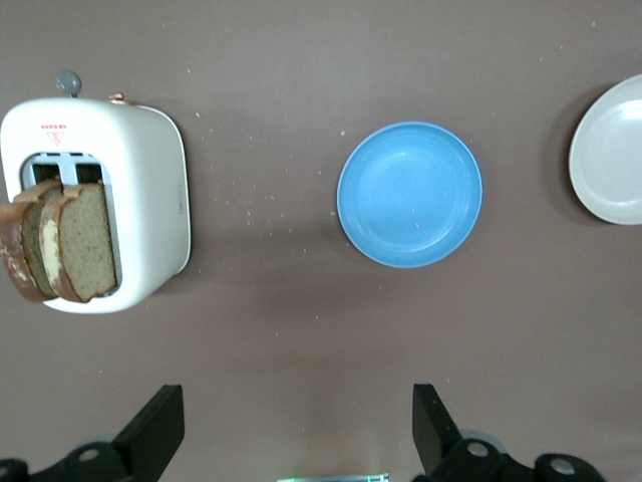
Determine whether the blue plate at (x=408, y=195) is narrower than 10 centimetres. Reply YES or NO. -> NO
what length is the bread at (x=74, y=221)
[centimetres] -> 10.6
